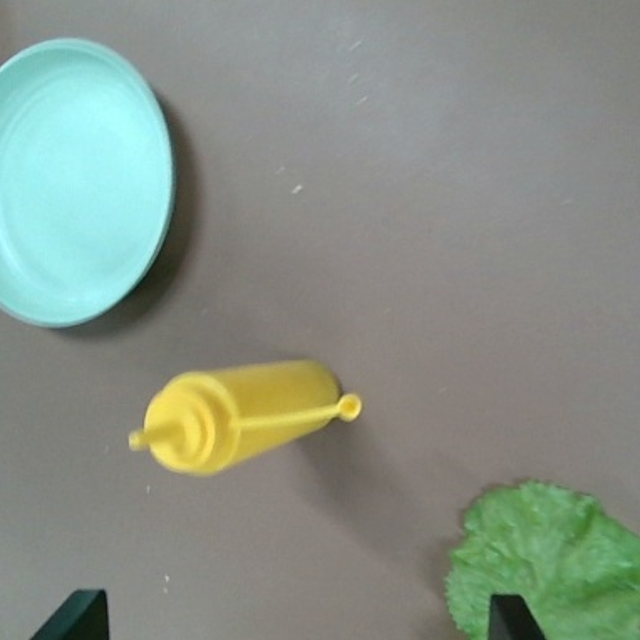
Toward the crinkled green lettuce leaf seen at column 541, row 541: must the yellow squeeze bottle shift left or right in the frame?
Options: right | left
Answer: right
Pretend the robot grabs the crinkled green lettuce leaf and brings it to the mint-green plate seen at column 62, row 160. Does the gripper carry it left or right in the frame?
Options: right | left
Answer: left
Suppose the mint-green plate seen at column 62, row 160 doesn't move. Would the yellow squeeze bottle have to travel farther from the camera or closer to the camera to reach it?
Options: farther | closer
Answer: farther
relative to the mint-green plate seen at column 62, row 160, is the crinkled green lettuce leaf down or up in the photo
Options: down | up
Answer: down
For moving the mint-green plate seen at column 62, row 160 to the yellow squeeze bottle, state the direction in the image: up or down.
Options: down | up
Answer: down
Does forward motion of 43 centimeters put the gripper's fingertips on the near side of the point level with the crinkled green lettuce leaf?
Options: Yes | No
Answer: No
